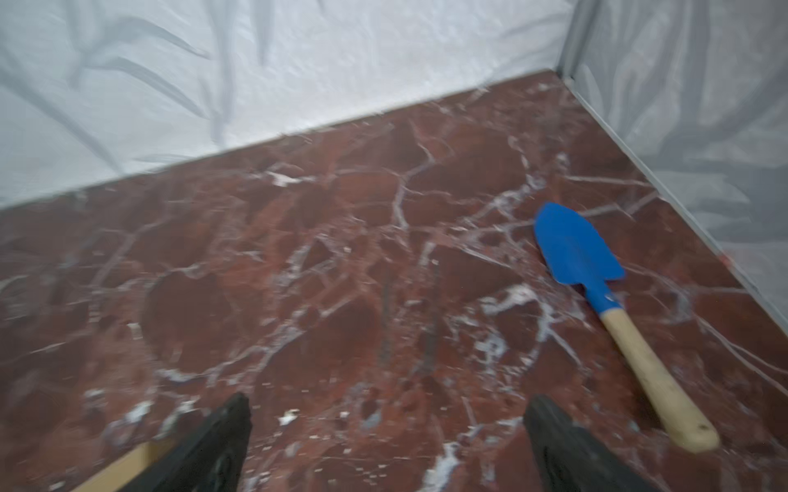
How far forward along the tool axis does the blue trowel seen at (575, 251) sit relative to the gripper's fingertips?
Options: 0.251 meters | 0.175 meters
0.175 meters
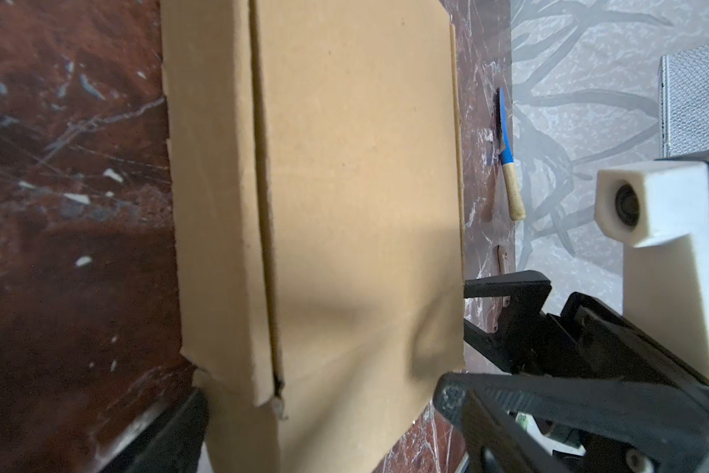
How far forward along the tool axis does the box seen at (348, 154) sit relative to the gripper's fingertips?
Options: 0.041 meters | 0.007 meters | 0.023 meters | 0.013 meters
0.041 meters
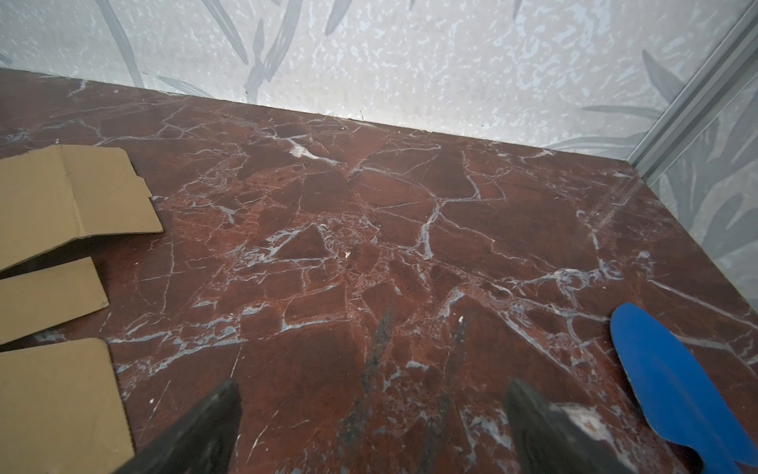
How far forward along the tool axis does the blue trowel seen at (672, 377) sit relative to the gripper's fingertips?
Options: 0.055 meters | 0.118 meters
0.055 meters
